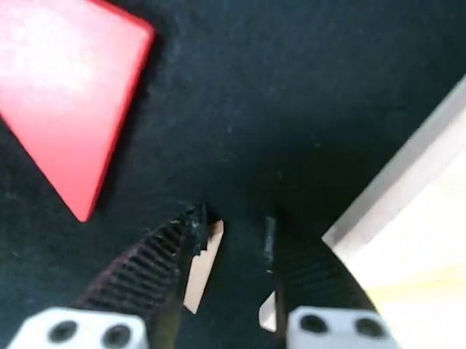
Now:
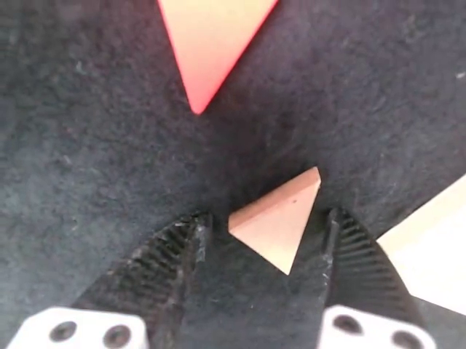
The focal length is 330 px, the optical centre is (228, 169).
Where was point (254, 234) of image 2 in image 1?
hidden
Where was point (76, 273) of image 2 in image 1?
hidden
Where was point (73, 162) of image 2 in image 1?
[21, 254]
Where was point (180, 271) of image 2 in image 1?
on the gripper
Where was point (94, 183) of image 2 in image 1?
[39, 267]
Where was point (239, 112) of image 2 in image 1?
[126, 212]
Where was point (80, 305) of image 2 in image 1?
on the gripper
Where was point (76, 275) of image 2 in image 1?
hidden
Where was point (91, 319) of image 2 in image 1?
on the gripper
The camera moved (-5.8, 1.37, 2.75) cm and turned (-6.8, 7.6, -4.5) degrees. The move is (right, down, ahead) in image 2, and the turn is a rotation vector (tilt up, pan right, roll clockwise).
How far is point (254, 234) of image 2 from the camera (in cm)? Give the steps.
Match in image 1: hidden, so can't triangulate
Estimated depth ≈ 11.5 cm
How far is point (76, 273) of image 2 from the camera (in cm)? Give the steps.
Match in image 1: hidden, so can't triangulate
Estimated depth ≈ 13.1 cm
